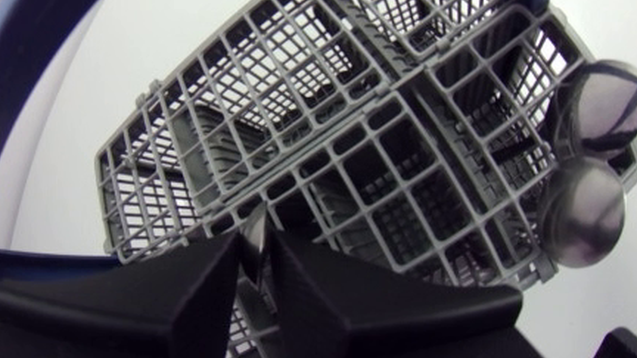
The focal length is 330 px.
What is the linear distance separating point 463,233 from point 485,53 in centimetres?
6.3

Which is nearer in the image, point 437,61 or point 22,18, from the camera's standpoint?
point 22,18

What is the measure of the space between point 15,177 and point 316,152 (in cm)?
64.3

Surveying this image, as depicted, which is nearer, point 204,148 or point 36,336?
point 36,336

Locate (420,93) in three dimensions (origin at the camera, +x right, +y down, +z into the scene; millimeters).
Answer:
(34, -27, 103)

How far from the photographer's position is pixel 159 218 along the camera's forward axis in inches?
5.50

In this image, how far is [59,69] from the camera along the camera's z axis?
417mm

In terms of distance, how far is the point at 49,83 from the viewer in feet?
1.35

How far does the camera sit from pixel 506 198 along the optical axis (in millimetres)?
89

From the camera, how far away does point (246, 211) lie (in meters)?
0.12

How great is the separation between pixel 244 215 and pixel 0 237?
702mm

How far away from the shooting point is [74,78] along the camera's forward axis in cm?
40.5

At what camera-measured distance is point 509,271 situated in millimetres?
85

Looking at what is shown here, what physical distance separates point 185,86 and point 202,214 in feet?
0.20

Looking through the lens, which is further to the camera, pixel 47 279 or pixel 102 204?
pixel 102 204

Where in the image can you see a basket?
(239,137)

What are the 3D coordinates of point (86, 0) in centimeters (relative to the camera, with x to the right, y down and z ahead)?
(-2.7, -2.1, 2.8)

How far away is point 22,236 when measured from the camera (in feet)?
1.43
